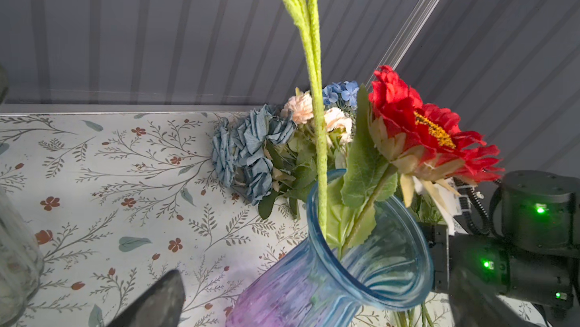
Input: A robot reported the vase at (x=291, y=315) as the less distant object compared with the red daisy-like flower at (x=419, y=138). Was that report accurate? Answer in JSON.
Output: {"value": "no"}
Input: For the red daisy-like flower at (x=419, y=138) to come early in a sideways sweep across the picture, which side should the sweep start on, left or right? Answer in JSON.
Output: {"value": "right"}
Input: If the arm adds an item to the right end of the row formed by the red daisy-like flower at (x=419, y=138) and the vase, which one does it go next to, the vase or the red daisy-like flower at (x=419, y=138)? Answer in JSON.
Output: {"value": "the red daisy-like flower"}
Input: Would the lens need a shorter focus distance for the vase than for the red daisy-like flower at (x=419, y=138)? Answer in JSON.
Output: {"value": "no"}
